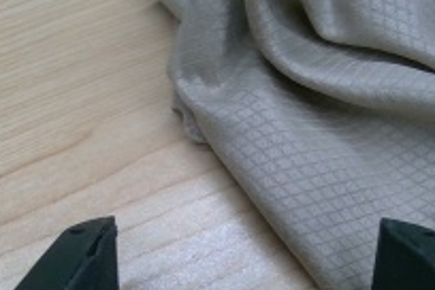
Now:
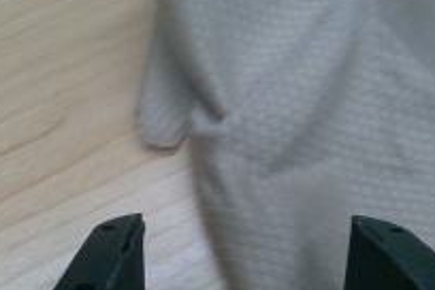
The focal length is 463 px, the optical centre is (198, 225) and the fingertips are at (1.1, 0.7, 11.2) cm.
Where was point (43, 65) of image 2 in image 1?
[72, 72]
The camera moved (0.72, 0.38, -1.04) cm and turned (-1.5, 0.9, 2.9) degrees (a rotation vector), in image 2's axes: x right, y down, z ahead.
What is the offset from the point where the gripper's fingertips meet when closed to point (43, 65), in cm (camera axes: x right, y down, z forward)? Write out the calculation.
Same point in image 1: (72, 72)
Lens distortion: small
Without the rotation = (72, 72) rotated by (1.5, -0.9, -2.9) degrees = (55, 65)
Parallax in x = 55 − 43 = 12 px
Pixels from centre = 55 − 198 = -143 px
Depth = (focal length × move right − pixels from centre × move ahead) / parallax = (463 × 0.72 − (-143) × (-1.04)) / 12 = (333.36 − 148.72) / 12 = 184.64 / 12 = 15.4 cm
Right of the camera = (x − centre x) × depth / focal length = (43 − 198) × 15.4 / 463 = -5.2 cm
Down from the camera = (y − centre y) × depth / focal length = (65 − 225) × 15.4 / 463 = -5.3 cm
Offset = (right, down, depth) − fingertips = (-5.2, -5.3, 15.4) − (1.1, 0.7, 11.2) = (-6.3, -6.0, 4.2) cm
Between the fingers? no
